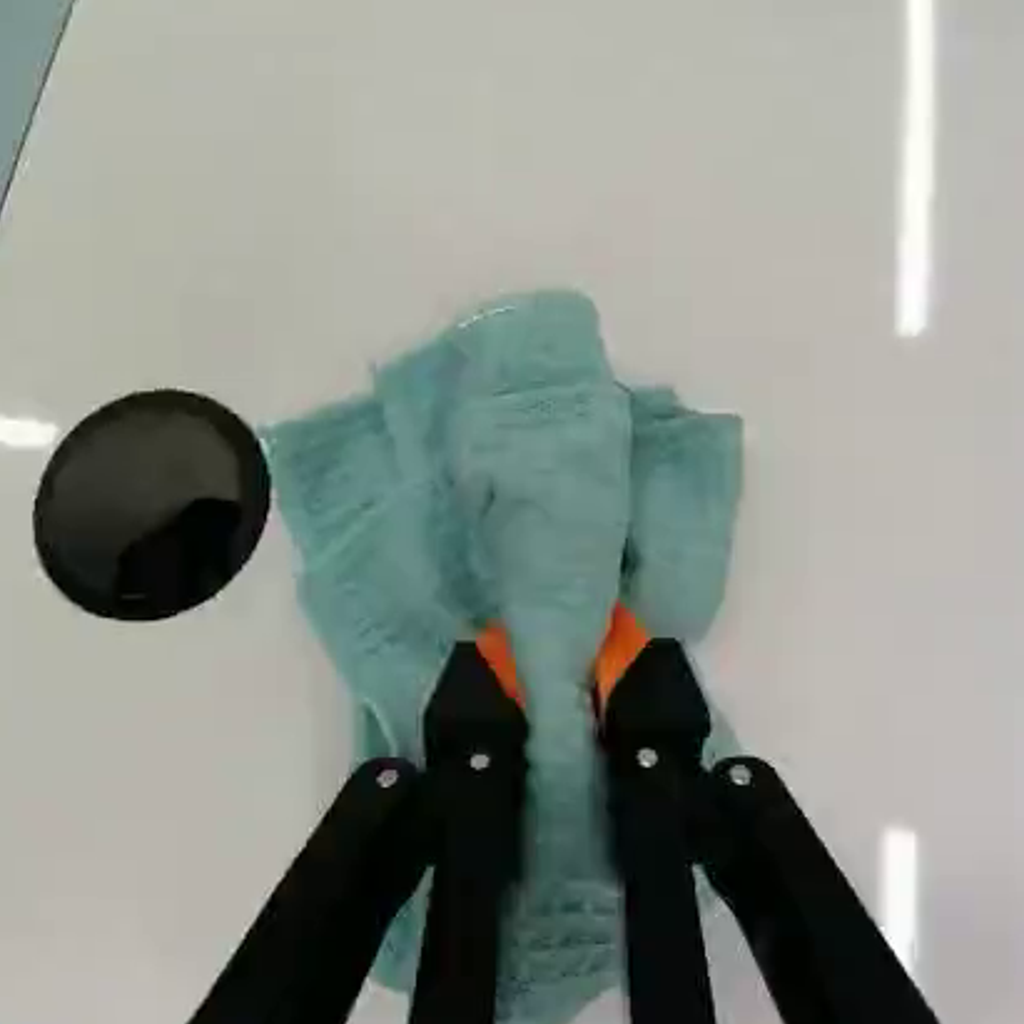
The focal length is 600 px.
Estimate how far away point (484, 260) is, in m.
0.249
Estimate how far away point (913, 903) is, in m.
0.199
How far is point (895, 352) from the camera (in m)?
0.242
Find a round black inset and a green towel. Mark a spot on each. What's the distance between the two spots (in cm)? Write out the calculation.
Round black inset: at (150, 512), depth ≈ 22.5 cm
Green towel: at (504, 487), depth ≈ 15.0 cm
Offset in the image plane ≈ 14.1 cm
Depth offset = 22.5 - 15.0 = 7.5 cm
Total distance = sqrt(offset in the image plane^2 + depth offset^2) = sqrt(14.1^2 + 7.5^2) = 16.0 cm
